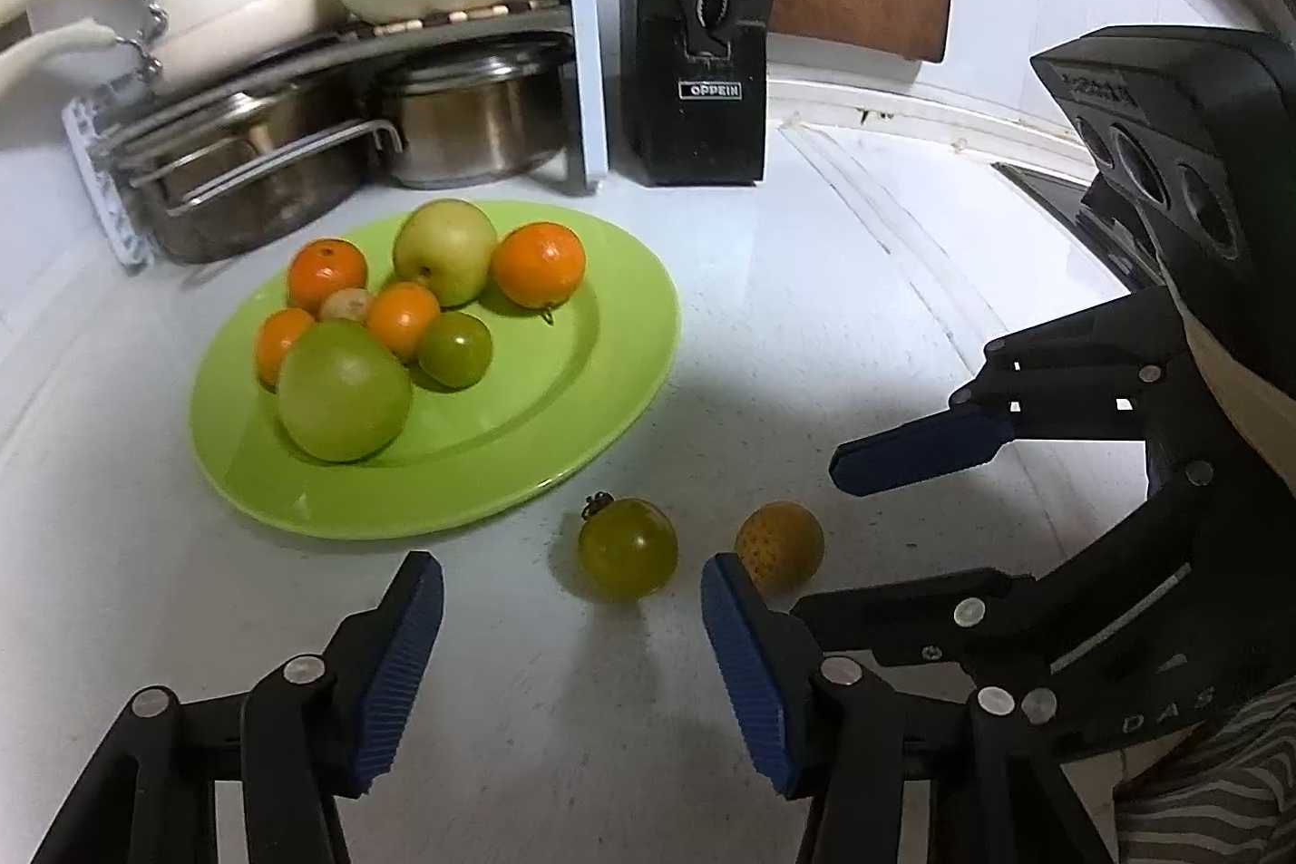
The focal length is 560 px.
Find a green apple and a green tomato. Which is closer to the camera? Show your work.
Green apple: at (443, 245), depth: about 23.1 cm
Green tomato: at (453, 351), depth: about 20.6 cm
Compare the depths: 20.6 < 23.1
Answer: green tomato
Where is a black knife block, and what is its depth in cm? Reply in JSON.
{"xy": [691, 110], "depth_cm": 31.4}
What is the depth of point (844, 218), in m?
0.317
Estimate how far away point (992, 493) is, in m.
0.168
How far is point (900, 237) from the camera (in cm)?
30.0
